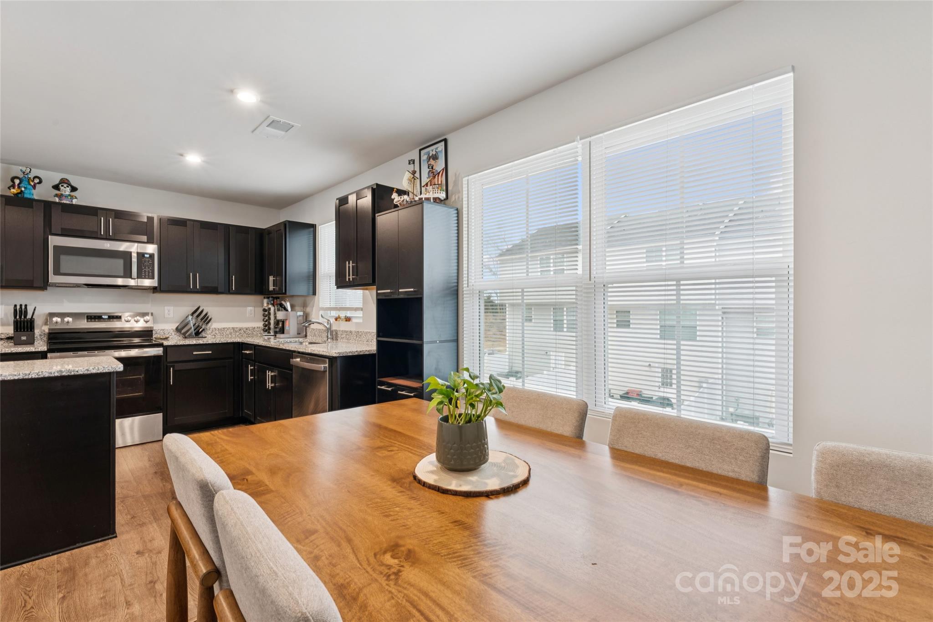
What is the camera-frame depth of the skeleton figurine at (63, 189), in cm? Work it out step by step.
Edges: (52, 188), (78, 188)
Real size across the view ≈ 23.5 cm
Size in pixels = 78 − 52 = 26 px
Focal length ≈ 410 px
Depth = focal length × real size / size in pixels = 410 × 23.5 / 26 = 370.6 cm
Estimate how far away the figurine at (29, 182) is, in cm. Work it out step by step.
Edges: (29, 167), (29, 198)
Real size across the view ≈ 26.4 cm
Size in pixels = 198 − 167 = 31 px
Depth = focal length × real size / size in pixels = 410 × 26.4 / 31 = 349.2 cm
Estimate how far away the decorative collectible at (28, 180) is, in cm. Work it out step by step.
Edges: (28, 167), (28, 198)
Real size across the view ≈ 26.8 cm
Size in pixels = 198 − 167 = 31 px
Depth = focal length × real size / size in pixels = 410 × 26.8 / 31 = 354.5 cm
